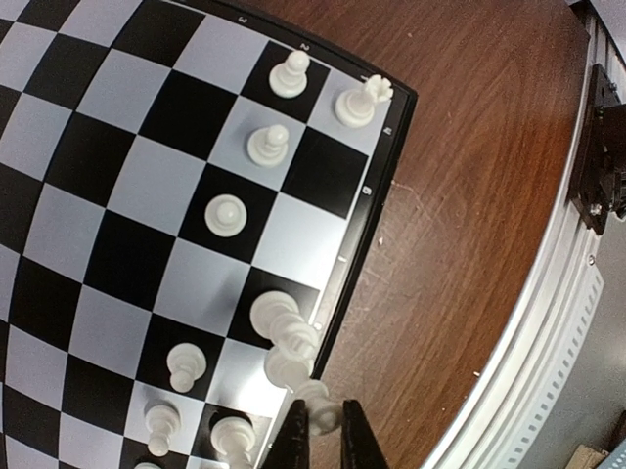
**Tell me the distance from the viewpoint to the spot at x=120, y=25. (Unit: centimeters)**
10.5

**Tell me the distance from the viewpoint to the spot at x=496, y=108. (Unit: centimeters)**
19.2

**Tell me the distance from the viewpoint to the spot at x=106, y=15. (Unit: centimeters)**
10.2

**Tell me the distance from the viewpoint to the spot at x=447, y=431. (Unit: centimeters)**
19.0

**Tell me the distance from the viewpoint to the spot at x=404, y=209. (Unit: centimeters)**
17.0

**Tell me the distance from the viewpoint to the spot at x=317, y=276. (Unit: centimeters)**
13.8

